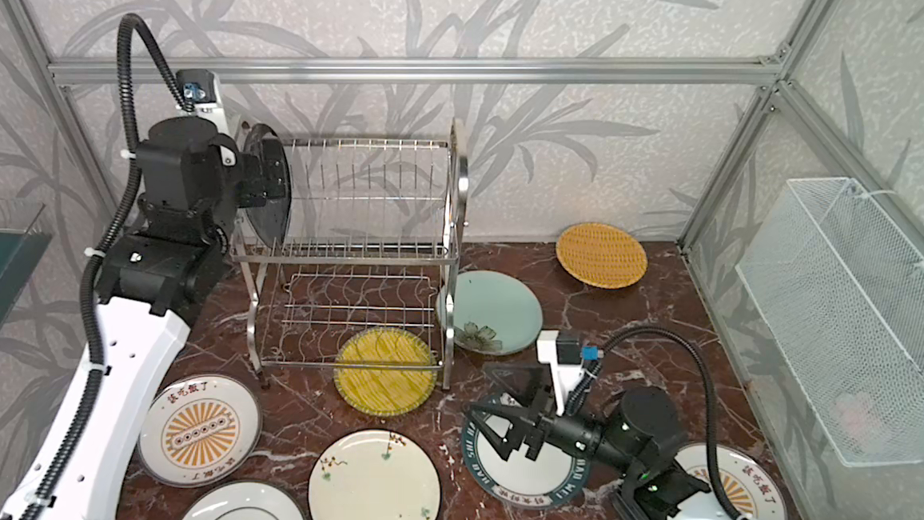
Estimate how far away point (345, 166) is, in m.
1.14
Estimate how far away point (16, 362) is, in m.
0.93
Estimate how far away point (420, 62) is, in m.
0.98
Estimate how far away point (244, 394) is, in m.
1.00
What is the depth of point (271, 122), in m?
1.07
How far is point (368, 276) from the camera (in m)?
1.12
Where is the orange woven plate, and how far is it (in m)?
(593, 253), 1.231 m
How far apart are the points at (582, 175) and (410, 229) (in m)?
0.37
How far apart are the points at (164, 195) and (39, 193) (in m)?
0.64
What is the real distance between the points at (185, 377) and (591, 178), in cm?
86.4
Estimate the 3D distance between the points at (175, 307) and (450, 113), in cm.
74.1
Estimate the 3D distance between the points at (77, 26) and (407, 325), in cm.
72.2
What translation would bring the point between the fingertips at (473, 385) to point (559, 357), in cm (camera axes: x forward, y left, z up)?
-7.4, -8.5, 4.3
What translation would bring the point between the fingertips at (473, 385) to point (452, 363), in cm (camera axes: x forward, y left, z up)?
22.4, 0.1, 0.1
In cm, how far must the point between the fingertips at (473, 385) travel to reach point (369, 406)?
28.9
